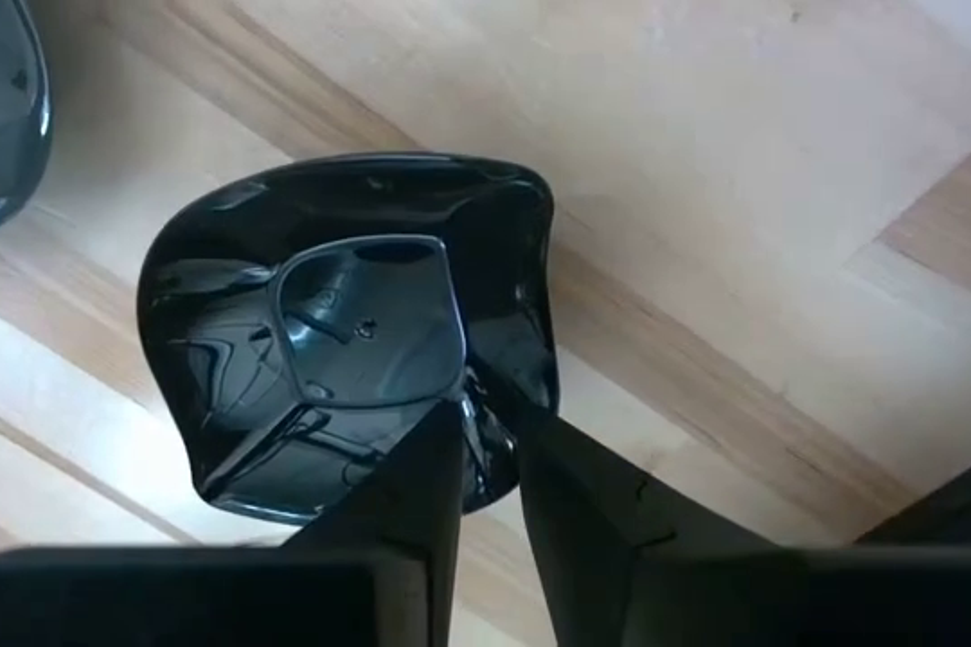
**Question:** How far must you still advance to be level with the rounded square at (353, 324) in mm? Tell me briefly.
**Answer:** Close to 11 mm.

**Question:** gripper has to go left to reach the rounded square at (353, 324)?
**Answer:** yes

